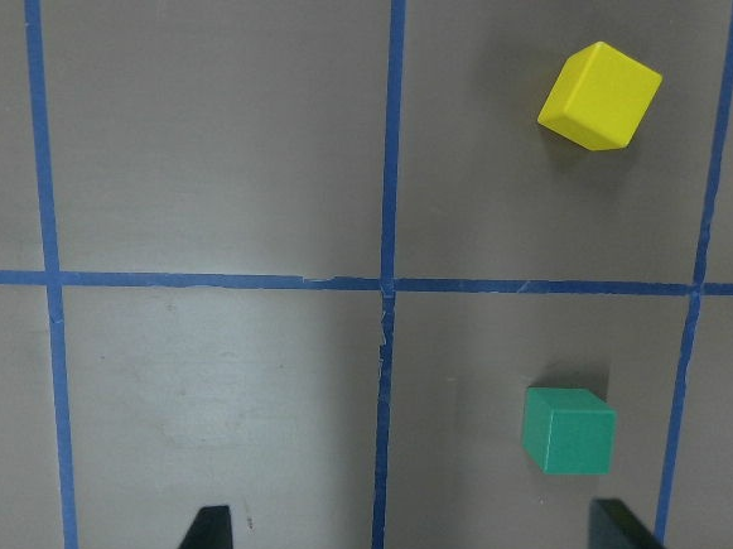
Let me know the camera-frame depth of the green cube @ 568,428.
41.7 cm
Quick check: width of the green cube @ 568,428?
6.5 cm
